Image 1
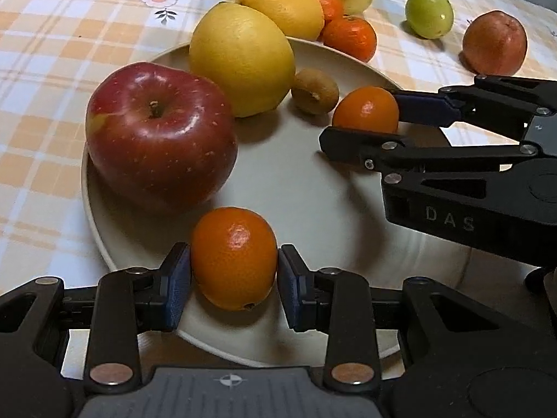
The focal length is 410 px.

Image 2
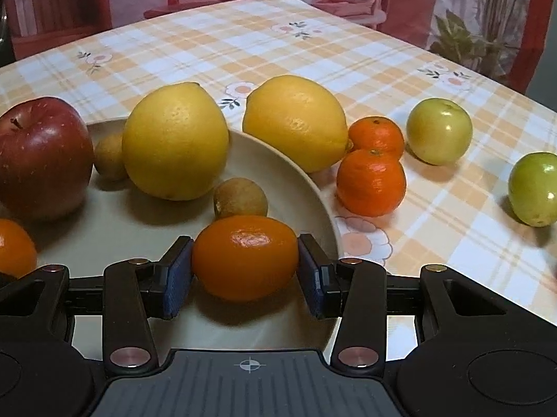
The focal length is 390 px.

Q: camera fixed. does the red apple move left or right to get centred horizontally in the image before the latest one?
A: right
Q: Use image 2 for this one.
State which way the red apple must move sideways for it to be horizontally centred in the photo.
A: right
